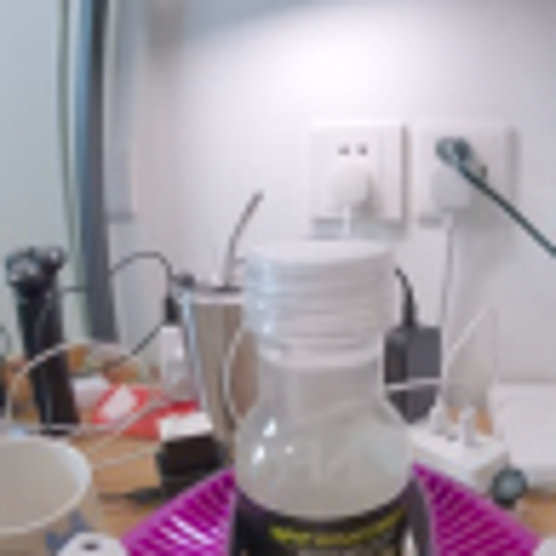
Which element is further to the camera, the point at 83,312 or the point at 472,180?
the point at 83,312

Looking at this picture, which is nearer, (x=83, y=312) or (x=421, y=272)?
(x=421, y=272)

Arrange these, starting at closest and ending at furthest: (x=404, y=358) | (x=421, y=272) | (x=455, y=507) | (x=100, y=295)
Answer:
(x=455, y=507), (x=404, y=358), (x=421, y=272), (x=100, y=295)

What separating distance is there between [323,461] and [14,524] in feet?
0.69

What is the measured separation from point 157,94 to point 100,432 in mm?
348

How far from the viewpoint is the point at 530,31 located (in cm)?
34.3

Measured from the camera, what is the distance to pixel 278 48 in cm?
44.1

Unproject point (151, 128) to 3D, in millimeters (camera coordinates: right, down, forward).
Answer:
(-140, -161, 520)

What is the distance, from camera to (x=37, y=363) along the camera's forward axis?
374mm

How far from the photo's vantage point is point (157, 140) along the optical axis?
0.52 metres

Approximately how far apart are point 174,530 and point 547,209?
14.96 inches

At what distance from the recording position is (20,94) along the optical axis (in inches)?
24.36

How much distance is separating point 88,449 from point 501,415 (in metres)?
0.33

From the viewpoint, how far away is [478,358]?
0.42 m

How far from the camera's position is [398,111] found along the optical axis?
40.7 cm

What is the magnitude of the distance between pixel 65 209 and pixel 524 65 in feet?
1.69

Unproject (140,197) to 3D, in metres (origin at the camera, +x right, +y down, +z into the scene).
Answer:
(-0.155, -0.089, 0.542)

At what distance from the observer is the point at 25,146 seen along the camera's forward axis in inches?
24.83

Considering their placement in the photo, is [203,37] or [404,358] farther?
[203,37]

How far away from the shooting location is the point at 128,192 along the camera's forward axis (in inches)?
21.37

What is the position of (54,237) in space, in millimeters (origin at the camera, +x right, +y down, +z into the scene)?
(-309, -53, 641)

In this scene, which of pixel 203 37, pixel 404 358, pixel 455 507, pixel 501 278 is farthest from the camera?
pixel 203 37

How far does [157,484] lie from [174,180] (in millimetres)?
314
